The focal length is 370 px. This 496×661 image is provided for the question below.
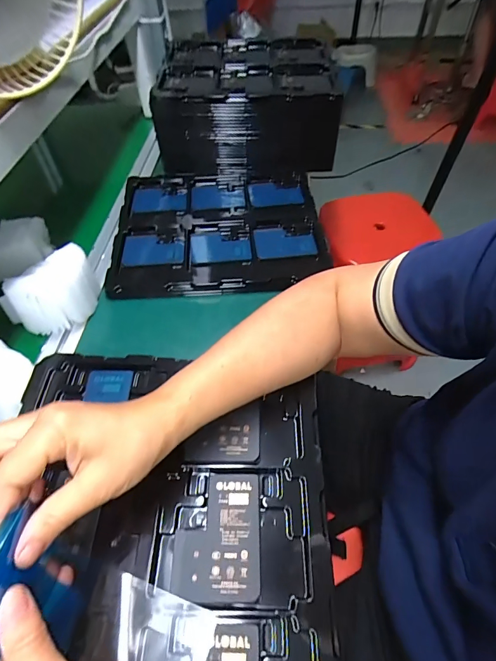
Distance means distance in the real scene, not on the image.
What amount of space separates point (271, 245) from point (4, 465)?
43.4 centimetres

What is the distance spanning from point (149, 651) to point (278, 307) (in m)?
0.27

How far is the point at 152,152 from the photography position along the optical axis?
2.176 ft

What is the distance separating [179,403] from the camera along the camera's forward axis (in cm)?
26.7

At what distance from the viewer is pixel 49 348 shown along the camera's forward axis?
0.47 m

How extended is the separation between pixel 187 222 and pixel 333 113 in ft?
0.97

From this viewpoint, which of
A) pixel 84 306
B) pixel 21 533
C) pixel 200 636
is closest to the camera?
pixel 21 533

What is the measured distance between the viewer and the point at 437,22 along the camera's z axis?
173.9 cm

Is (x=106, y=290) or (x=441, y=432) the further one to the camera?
(x=106, y=290)

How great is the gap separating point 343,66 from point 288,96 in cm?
173.5

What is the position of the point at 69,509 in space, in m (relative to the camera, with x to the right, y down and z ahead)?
(-0.107, 0.108, 0.221)

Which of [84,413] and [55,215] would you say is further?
[55,215]

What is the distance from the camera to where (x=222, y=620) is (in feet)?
0.85

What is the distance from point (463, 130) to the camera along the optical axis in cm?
101.5

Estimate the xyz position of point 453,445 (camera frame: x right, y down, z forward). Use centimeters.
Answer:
(16.1, 9.1, 29.0)

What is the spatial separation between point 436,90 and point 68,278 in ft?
7.36

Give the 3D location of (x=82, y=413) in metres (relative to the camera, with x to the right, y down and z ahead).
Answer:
(-0.107, 0.053, 0.237)

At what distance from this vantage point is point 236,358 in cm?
30.4

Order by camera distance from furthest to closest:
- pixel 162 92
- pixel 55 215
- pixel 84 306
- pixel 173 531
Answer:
1. pixel 55 215
2. pixel 162 92
3. pixel 84 306
4. pixel 173 531

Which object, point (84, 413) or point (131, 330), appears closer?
point (84, 413)

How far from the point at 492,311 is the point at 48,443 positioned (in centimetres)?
28.4

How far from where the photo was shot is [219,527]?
0.29 m

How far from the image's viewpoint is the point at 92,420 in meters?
0.23
